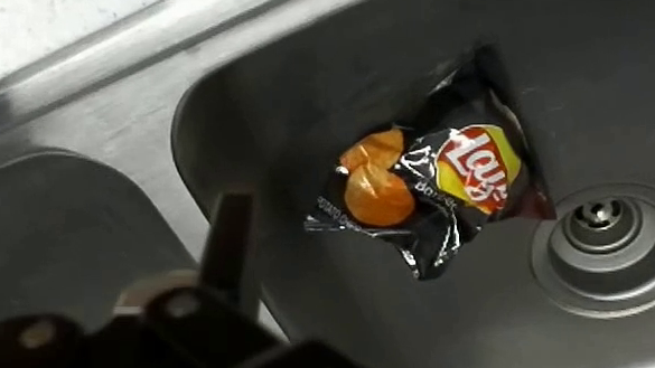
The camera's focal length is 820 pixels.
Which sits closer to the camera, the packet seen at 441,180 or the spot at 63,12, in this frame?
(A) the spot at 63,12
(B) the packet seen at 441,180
A
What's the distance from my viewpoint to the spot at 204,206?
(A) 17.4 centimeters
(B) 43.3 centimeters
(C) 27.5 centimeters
B
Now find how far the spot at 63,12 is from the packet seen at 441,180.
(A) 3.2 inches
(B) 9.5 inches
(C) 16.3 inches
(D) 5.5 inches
B
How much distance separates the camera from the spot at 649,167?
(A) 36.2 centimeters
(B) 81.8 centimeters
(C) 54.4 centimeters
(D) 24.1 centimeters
C
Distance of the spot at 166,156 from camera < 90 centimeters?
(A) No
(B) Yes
B
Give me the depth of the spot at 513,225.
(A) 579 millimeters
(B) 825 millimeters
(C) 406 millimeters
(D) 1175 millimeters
A
